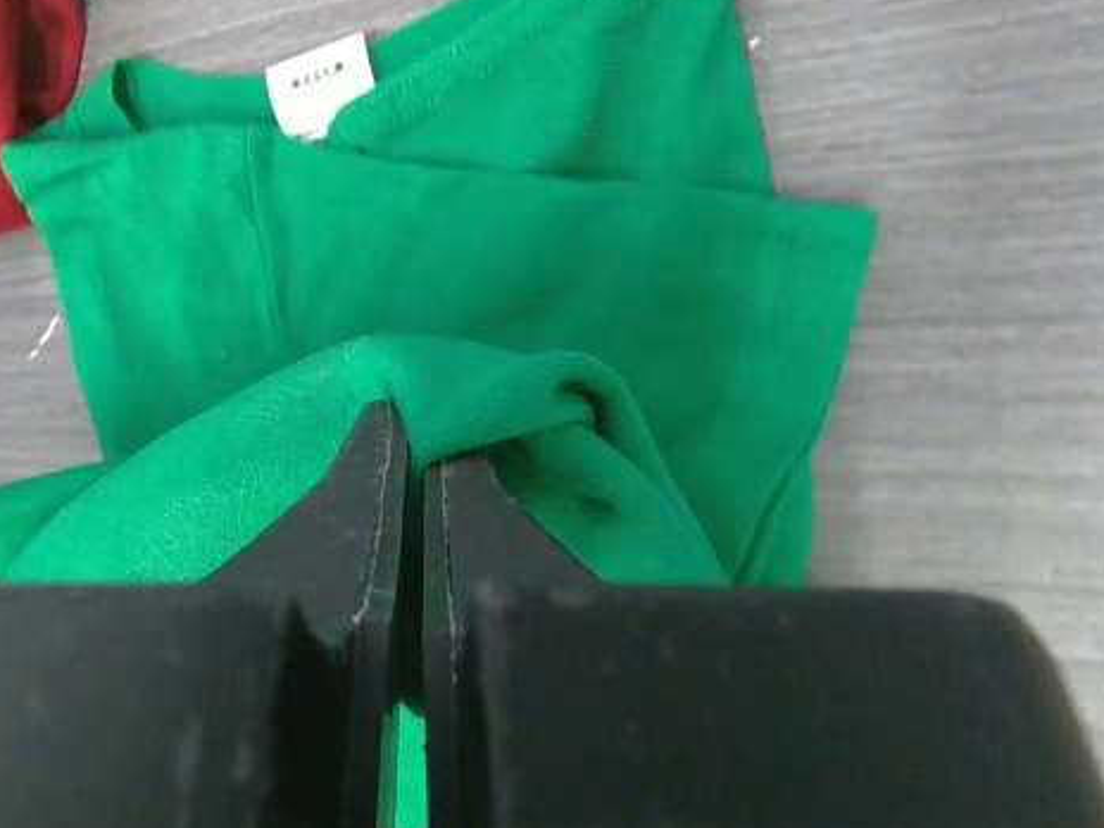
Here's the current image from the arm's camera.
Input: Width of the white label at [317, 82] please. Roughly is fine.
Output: About 2 cm, judging by the image.
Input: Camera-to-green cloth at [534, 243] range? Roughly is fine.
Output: Depth: 23 cm.
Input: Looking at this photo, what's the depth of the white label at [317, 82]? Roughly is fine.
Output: Roughly 26 cm.
